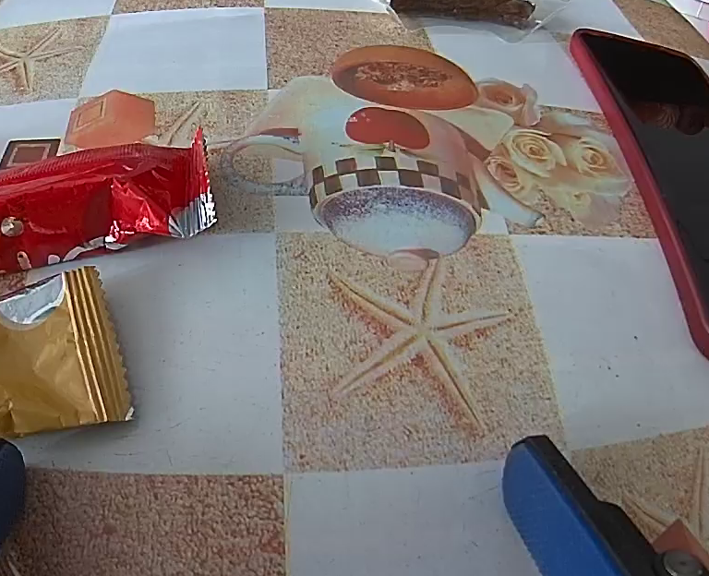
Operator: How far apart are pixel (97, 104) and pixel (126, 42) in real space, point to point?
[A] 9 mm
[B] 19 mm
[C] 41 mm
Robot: C
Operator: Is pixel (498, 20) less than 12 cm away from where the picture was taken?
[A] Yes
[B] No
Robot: B
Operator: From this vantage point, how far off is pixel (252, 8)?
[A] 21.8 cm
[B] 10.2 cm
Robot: A
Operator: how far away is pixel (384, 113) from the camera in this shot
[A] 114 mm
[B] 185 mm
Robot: B
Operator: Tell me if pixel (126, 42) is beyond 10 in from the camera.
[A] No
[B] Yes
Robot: A
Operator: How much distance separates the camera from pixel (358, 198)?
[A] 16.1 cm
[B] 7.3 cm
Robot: A
